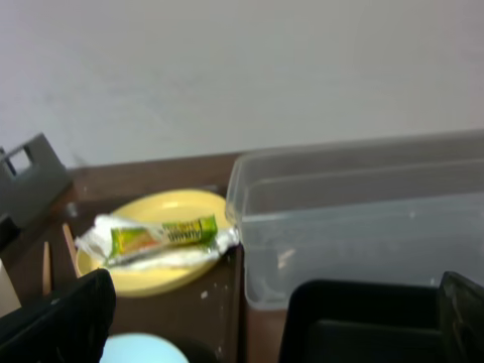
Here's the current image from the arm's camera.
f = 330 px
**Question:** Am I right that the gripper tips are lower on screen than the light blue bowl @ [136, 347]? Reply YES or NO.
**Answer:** NO

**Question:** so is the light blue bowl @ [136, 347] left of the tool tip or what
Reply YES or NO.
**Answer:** YES

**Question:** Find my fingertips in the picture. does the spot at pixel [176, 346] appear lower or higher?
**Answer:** lower

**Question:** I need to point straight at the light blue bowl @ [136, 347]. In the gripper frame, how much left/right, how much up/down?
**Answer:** left by 10.5 centimetres / down by 15.2 centimetres

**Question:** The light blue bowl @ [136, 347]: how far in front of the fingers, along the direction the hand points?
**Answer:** 10.3 centimetres

